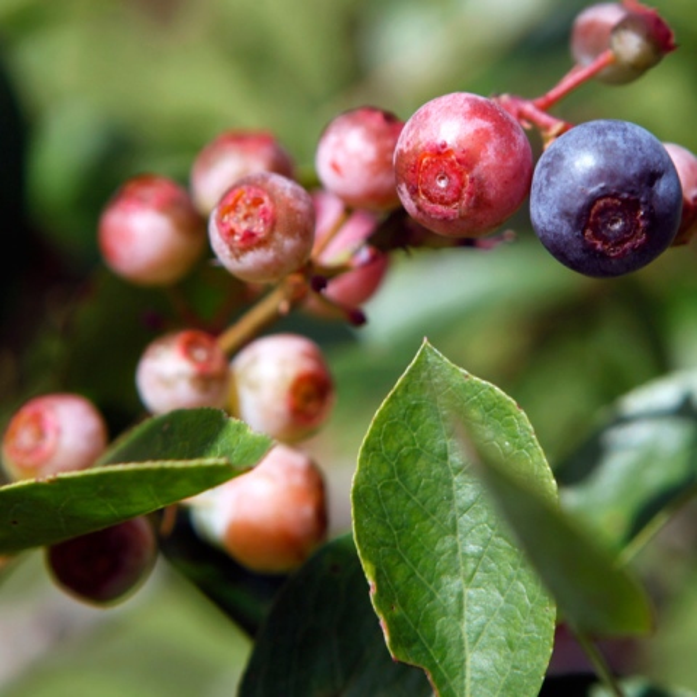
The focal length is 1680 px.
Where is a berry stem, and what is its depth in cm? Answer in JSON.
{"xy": [265, 312], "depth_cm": 17.4}
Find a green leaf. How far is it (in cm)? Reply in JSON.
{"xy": [569, 561], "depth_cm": 11.8}
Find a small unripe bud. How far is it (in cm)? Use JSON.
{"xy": [267, 513], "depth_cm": 17.0}
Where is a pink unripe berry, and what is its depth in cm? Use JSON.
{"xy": [462, 166], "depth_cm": 13.9}
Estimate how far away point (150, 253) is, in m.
0.184
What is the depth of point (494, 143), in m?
0.140
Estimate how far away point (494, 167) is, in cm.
14.0
